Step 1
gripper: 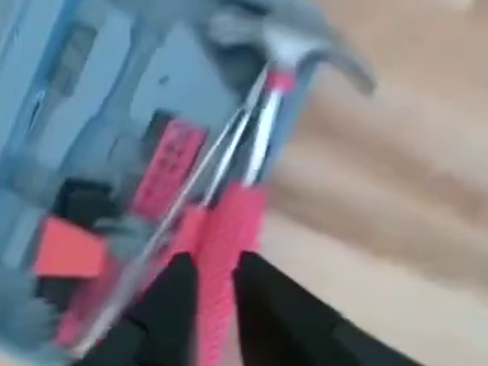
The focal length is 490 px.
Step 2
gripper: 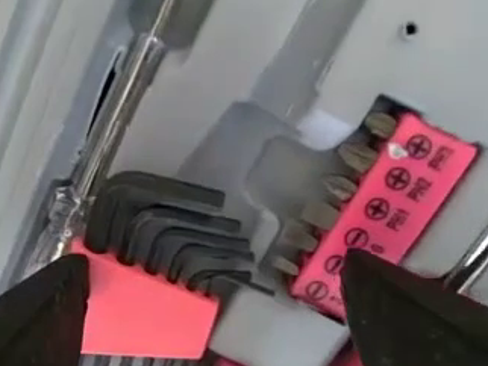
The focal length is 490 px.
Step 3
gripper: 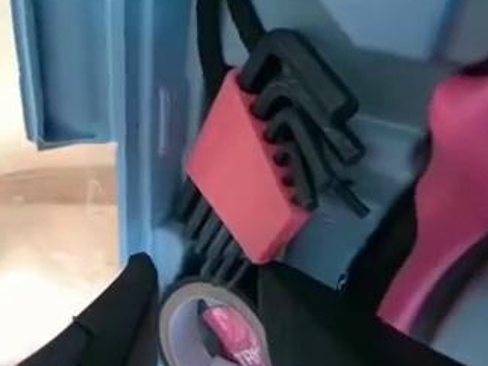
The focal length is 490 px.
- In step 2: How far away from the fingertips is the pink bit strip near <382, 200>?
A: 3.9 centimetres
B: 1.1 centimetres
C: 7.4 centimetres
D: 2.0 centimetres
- A
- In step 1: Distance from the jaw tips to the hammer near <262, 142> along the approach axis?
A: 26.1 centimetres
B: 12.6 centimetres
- B
